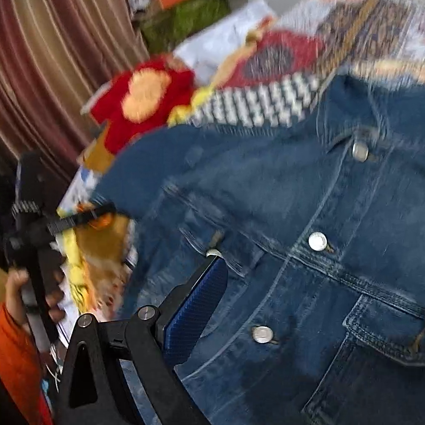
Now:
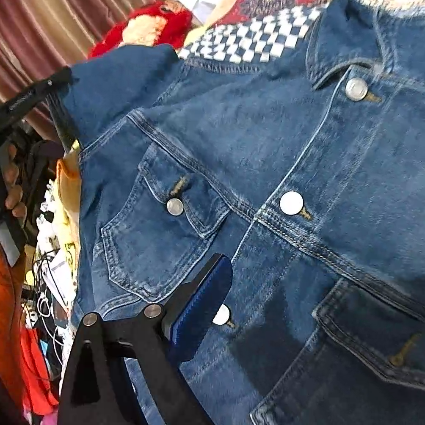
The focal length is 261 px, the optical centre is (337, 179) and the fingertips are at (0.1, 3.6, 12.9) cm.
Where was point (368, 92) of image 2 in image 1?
[369, 153]
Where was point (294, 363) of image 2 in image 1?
[332, 364]
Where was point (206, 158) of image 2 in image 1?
[235, 213]
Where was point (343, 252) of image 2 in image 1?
[361, 275]
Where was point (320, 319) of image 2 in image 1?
[349, 326]
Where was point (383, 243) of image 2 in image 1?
[390, 265]
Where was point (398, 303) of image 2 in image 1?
[407, 308]
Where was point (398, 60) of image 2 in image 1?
[390, 126]
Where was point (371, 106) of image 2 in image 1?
[372, 163]
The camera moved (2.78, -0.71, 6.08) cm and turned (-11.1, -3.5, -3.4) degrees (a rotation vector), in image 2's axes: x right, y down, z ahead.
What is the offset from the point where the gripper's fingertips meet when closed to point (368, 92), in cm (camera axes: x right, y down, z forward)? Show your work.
Match in image 1: (369, 153)
Lens distortion: small
With the camera's turn undone = (369, 153) rotated by (11.1, 3.5, 3.4) degrees = (390, 102)
Disparity in x = 390 - 368 = 22 px
Pixels from centre = 390 - 337 = 53 px
Depth = (focal length * move right - pixels from centre * move ahead) / disparity = (261 * 2.78 - 53 * 6.08) / 22 = (725.58 - 322.24) / 22 = 403.34 / 22 = 18.3 cm
Right of the camera ≈ 2.3 cm
Down from the camera ≈ -6.4 cm
From the fingertips = (right, down, depth) - fingertips = (2.3, -6.4, 18.3) - (0.1, 3.6, 12.9) = (2.2, -10.0, 5.4) cm
Between the fingers? no
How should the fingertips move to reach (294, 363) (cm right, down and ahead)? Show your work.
Match in image 1: (332, 364)
Lens distortion: noticeable, but triangulation still works here
With the camera's turn undone = (332, 364) rotated by (11.1, 3.5, 3.4) degrees = (339, 296)
Disparity in y = 296 - 363 = -67 px
Pixels from centre = 296 - 179 = 117 px
Depth = (focal length * move down - pixels from centre * move ahead) / disparity = (261 * (-0.71) - 117 * 6.08) / (-67) = (-185.31 - 711.36) / (-67) = -896.67 / (-67) = 13.4 cm
Right of the camera ≈ -2.7 cm
Down from the camera ≈ 11.7 cm
From the fingertips = (right, down, depth) - fingertips = (-2.7, 11.7, 13.4) - (0.1, 3.6, 12.9) = (-2.8, 8.1, 0.5) cm
Between the fingers? no
